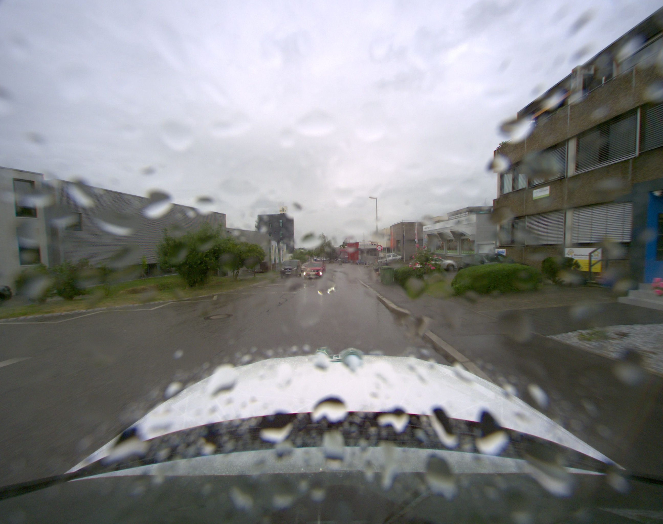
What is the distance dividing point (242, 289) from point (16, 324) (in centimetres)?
814

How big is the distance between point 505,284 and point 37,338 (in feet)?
43.0

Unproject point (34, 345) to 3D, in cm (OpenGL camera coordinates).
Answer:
(-600, -167, -493)

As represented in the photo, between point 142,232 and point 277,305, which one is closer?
point 277,305

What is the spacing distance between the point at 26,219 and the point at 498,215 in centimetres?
3322

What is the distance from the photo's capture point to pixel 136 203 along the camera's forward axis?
2456 centimetres

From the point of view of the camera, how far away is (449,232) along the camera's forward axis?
29461mm

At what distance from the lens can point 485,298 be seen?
8.09 meters

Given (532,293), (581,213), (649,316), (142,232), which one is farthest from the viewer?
(142,232)

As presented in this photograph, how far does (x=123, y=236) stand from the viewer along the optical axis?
23.2 meters

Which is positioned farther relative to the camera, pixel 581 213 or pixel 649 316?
pixel 581 213

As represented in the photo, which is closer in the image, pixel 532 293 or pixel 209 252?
pixel 532 293

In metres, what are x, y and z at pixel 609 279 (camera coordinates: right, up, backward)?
(9.30, -0.65, -8.44)

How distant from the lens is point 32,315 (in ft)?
25.9

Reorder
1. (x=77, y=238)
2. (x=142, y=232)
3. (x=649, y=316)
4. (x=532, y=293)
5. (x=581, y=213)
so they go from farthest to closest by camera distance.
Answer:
1. (x=142, y=232)
2. (x=77, y=238)
3. (x=581, y=213)
4. (x=532, y=293)
5. (x=649, y=316)

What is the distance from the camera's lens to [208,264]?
13.6m

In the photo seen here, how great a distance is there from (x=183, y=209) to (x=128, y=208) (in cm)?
670

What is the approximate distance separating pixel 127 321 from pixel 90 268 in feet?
23.2

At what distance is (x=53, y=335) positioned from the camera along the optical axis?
18.2ft

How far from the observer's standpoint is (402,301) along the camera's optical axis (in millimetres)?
8200

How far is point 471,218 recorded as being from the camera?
2597cm

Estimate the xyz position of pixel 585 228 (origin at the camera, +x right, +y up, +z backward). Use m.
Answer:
(11.04, 1.42, -10.98)

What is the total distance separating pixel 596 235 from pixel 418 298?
8.86 metres
